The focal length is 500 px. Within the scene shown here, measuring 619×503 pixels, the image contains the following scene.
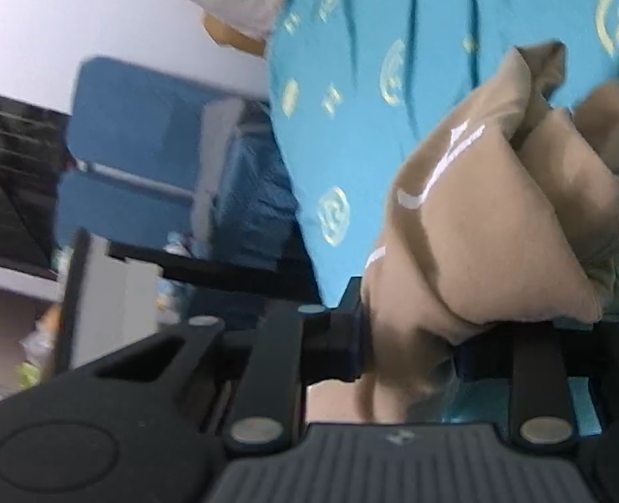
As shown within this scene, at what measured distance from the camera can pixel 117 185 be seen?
163.9cm

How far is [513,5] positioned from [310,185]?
1.413ft

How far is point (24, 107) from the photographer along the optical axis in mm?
1523

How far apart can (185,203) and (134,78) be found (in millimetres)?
470

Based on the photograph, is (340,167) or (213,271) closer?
(340,167)

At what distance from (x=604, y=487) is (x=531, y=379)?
0.082ft

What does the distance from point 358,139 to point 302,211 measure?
0.627ft

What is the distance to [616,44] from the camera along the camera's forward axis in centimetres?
25.4

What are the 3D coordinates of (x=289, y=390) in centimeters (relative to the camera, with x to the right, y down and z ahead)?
(-0.3, 2.1, 7.3)

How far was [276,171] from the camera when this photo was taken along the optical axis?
1263mm

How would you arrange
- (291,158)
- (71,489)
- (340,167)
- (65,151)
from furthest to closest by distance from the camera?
(65,151) > (291,158) > (340,167) > (71,489)

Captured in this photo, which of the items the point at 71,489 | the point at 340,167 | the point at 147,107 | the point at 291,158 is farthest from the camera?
the point at 147,107

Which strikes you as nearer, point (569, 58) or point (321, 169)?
point (569, 58)

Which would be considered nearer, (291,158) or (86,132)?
(291,158)

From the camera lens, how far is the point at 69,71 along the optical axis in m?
1.387

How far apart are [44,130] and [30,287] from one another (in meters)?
0.815

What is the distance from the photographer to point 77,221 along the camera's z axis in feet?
5.554

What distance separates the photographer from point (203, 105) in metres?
1.502

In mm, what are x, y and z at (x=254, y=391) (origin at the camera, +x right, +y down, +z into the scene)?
(-9, 21, 73)

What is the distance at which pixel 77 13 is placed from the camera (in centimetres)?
125.4

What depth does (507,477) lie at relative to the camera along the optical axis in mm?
51

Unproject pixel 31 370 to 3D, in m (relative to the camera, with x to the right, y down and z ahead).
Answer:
(-0.697, 0.314, 1.072)

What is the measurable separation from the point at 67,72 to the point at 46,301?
1131mm
